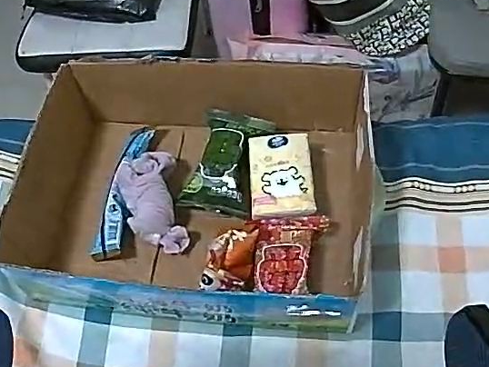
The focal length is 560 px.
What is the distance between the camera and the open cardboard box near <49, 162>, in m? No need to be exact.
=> It's 0.59 metres away.
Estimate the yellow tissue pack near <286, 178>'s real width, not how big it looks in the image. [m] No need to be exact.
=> That'd be about 0.06 metres.
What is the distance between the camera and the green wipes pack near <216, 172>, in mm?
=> Approximately 586 millimetres.
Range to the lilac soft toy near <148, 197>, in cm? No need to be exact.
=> 58 centimetres.
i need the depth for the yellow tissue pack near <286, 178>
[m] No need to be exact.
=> I'd say 0.56 metres.
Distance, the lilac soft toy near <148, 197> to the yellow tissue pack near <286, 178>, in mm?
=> About 143 millimetres apart.
